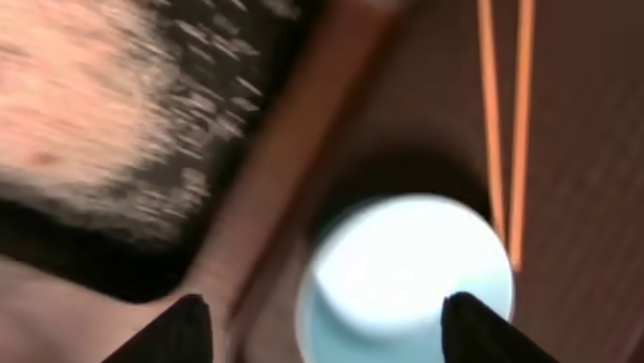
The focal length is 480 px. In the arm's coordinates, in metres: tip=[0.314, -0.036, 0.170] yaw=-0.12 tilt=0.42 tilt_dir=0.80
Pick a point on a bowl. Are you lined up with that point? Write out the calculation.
Bowl: at (399, 282)
Going straight down, the gripper lands at: (237, 173)
Offset right in the picture ≈ 0.098 m
Offset up in the picture ≈ -0.071 m
Picture right, in the arm's axes = (cos(yaw), sin(yaw)) = (cos(-0.12), sin(-0.12)) = (0.993, -0.120)
Picture up, in the arm's axes = (-sin(yaw), cos(yaw)) = (0.120, 0.993)
Move = offset right × picture right + offset up × picture up = 0.098 × (0.993, -0.120) + (-0.071) × (0.120, 0.993) = (0.089, -0.082) m
Goal = tip + move = (0.314, -0.036) + (0.089, -0.082) = (0.403, -0.118) m
Length of the move = √(0.089² + (-0.082)²) = 0.121 m
Lined up (within 0.02 m)? 0.121 ≥ 0.02, so no
